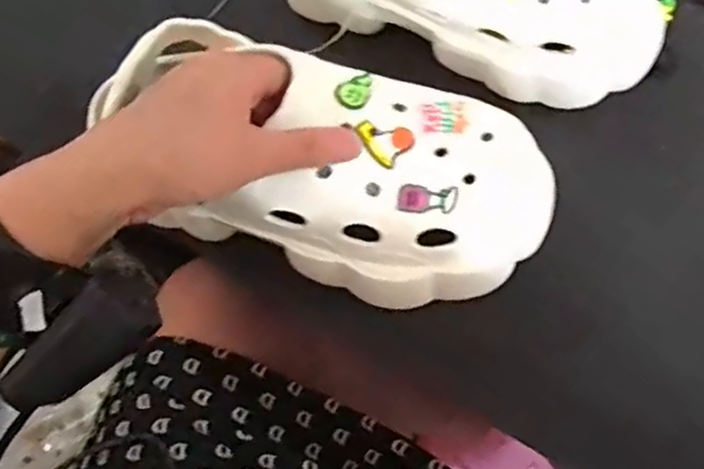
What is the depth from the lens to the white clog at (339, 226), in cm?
38.6
